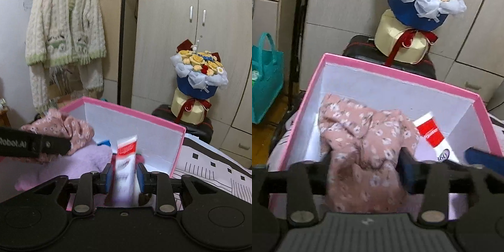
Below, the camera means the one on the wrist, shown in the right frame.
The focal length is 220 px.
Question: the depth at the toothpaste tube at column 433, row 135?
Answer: 237 millimetres

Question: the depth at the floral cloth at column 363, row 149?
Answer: 131 millimetres

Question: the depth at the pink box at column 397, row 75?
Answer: 256 millimetres

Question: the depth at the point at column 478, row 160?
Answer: 200 millimetres

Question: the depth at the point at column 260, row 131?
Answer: 1011 millimetres

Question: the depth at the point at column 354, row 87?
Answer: 270 millimetres

